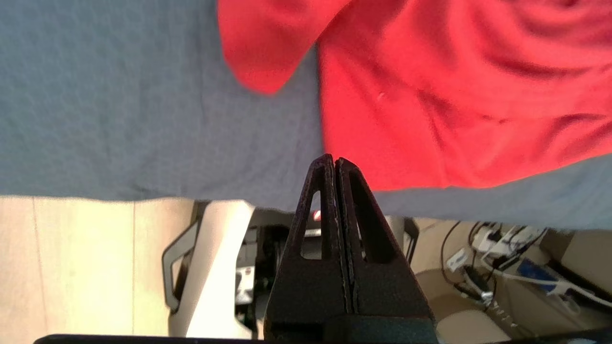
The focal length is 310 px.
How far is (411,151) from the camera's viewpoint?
8.58 inches

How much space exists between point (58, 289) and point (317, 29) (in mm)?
967

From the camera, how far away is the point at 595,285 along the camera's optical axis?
115.7cm

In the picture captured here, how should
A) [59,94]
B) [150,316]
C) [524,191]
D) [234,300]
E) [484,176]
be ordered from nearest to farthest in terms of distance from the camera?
[59,94], [484,176], [524,191], [234,300], [150,316]

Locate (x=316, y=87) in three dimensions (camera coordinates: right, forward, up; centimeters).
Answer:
(0.6, 18.9, 5.3)

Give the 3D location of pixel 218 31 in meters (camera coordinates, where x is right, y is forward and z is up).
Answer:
(-0.045, 0.159, 0.073)

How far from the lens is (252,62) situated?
16.3cm

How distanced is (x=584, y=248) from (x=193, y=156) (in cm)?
152.7

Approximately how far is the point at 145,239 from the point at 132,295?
185 mm

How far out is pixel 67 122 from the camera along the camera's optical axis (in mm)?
158

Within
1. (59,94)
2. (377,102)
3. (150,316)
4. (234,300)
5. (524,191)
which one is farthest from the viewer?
(150,316)

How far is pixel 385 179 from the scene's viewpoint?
9.04 inches

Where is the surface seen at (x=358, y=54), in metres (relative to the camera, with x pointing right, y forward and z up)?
(0.030, 0.178, 0.069)

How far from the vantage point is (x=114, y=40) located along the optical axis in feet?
0.483

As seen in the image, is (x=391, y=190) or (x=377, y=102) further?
(x=391, y=190)

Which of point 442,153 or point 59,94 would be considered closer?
point 59,94

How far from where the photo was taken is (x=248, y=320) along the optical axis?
28.76 inches

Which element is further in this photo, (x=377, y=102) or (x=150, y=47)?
(x=377, y=102)

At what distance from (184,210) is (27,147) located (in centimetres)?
68.1

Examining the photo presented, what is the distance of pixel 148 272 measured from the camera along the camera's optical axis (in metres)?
0.842

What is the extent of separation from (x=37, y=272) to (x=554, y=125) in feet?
3.385

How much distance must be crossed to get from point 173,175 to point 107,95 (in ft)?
0.204

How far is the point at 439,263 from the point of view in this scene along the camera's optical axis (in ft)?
3.880
